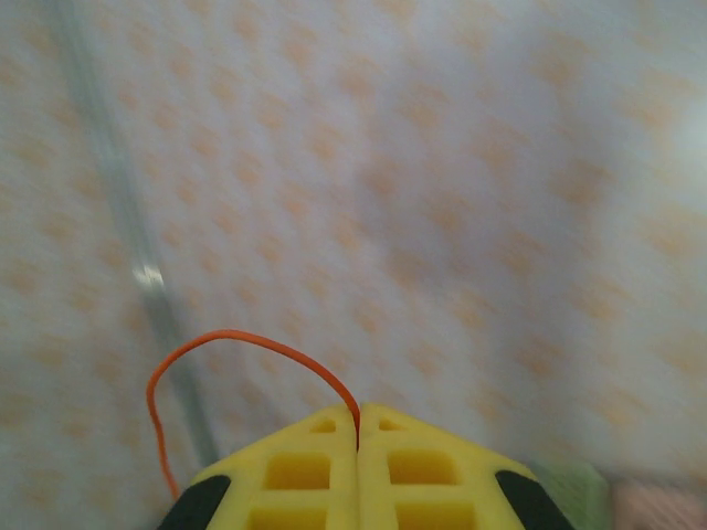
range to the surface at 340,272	60.5cm.
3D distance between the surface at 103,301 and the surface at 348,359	44.2cm.
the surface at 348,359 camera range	63.8cm.
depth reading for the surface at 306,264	63.1cm.
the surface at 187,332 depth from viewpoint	81.6cm.
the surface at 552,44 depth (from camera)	41.1cm.
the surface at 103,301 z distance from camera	73.8cm.
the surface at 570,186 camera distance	43.5cm.
